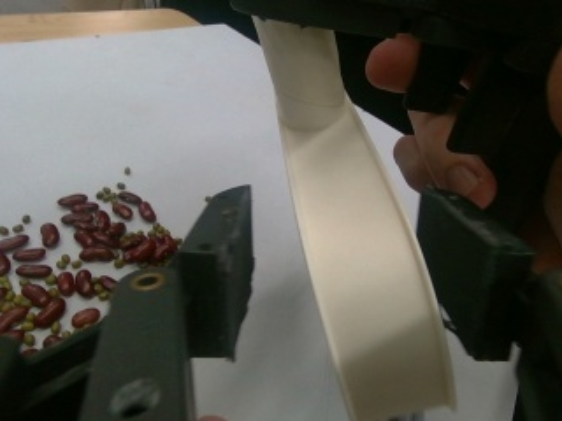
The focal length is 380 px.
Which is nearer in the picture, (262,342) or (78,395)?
(78,395)

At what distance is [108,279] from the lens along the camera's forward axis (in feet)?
0.691

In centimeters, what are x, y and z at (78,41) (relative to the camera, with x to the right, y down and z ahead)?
(-21.0, -17.5, 40.1)

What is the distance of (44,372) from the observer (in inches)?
2.63

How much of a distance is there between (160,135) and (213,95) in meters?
0.098

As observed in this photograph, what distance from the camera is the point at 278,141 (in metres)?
0.368

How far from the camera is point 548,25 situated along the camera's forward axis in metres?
0.079

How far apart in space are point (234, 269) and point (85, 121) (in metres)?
0.280

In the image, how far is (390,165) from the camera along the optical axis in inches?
15.43

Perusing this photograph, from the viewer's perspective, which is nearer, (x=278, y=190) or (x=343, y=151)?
(x=343, y=151)

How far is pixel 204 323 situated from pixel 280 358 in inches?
5.54

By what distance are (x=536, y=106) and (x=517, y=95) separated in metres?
0.010

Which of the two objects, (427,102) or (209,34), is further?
(209,34)

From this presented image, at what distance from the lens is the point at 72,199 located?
243 millimetres

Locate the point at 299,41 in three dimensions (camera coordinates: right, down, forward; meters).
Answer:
(0.005, -0.045, 0.100)

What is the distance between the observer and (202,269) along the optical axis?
7.7cm

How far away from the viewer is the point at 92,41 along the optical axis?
40.9cm

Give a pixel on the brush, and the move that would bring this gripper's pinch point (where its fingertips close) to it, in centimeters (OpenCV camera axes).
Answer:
[355, 264], offset (0.4, 1.1, -1.8)
